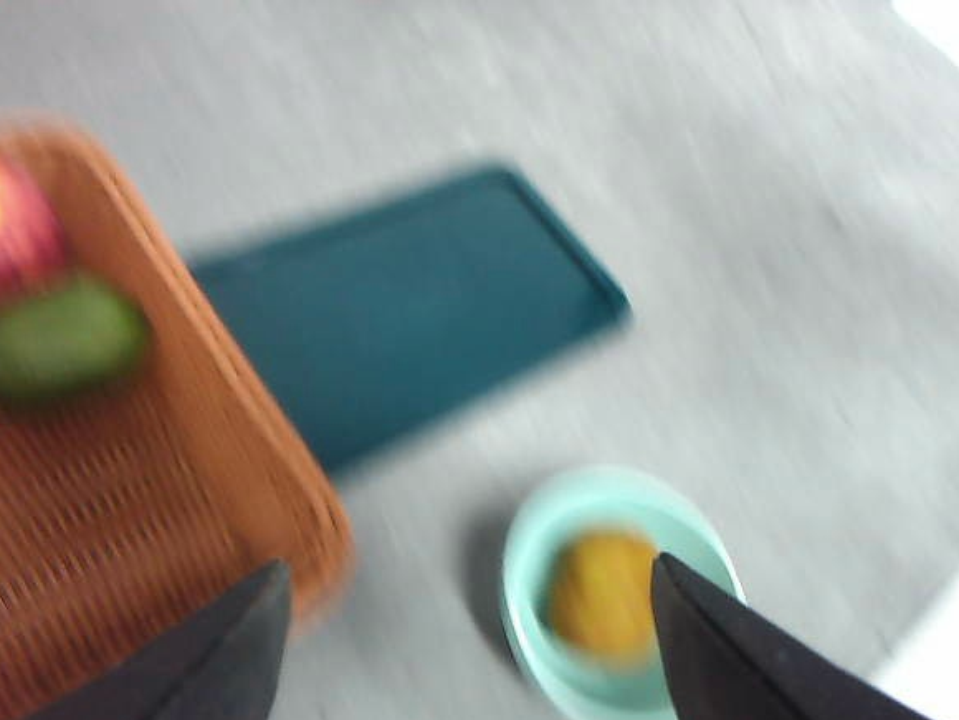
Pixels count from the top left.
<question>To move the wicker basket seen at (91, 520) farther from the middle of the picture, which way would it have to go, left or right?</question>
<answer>left</answer>
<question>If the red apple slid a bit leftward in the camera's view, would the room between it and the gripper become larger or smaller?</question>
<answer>larger</answer>
